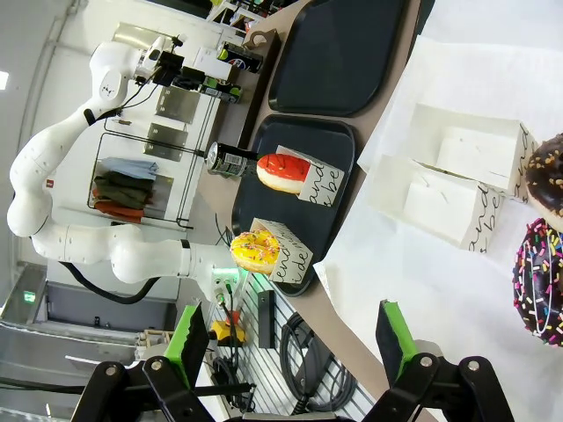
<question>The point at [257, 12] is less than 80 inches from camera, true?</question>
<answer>nope</answer>
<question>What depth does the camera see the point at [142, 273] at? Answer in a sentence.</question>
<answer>The point at [142, 273] has a depth from the camera of 32.9 inches.</answer>
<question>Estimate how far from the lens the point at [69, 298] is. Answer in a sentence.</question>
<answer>From the lens, the point at [69, 298] is about 139.4 inches away.</answer>
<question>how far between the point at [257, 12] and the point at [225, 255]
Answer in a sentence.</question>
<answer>In the real scene, the point at [257, 12] and the point at [225, 255] are separated by 102.1 inches, point to point.</answer>
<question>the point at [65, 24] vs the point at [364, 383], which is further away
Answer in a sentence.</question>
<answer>Of the point at [65, 24] and the point at [364, 383], the more distant from the viewpoint is the point at [65, 24].</answer>
